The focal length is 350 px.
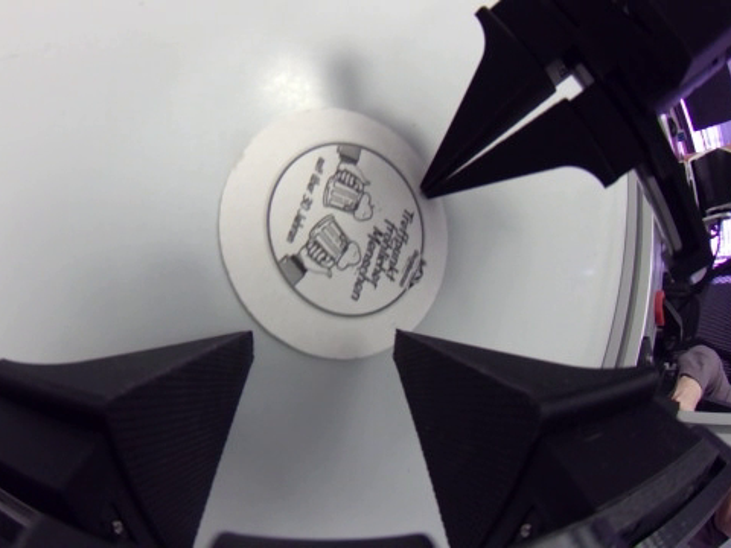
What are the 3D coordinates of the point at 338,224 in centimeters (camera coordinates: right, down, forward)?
(-1.0, -1.9, 13.4)

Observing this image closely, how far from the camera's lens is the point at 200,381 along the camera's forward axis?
0.261ft

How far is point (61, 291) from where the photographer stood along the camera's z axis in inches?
3.19

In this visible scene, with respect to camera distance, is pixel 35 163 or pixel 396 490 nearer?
pixel 35 163

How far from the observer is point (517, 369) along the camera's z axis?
73 mm

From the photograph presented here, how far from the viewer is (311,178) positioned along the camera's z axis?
12.8 cm

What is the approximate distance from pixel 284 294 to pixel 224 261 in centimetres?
2.5

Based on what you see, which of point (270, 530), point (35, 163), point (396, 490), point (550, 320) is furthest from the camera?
point (550, 320)

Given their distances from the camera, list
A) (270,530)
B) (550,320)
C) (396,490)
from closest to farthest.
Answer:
(270,530), (396,490), (550,320)

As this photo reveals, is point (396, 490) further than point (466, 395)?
Yes

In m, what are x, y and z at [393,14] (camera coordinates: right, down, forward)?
(0.021, -0.146, 0.157)

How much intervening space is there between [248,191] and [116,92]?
6.6 cm

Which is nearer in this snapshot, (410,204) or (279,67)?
(279,67)

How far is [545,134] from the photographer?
98 millimetres

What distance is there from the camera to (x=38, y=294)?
7.6 centimetres

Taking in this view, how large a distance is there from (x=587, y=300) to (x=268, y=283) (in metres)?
0.261

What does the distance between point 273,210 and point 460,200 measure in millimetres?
97

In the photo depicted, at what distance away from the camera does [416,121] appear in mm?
158

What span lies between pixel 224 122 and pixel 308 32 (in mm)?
64

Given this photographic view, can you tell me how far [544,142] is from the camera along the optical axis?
0.327ft

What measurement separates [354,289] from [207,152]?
0.250 feet

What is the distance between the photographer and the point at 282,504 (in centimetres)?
11.8

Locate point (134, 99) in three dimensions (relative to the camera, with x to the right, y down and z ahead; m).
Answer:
(-0.082, -0.063, 0.093)
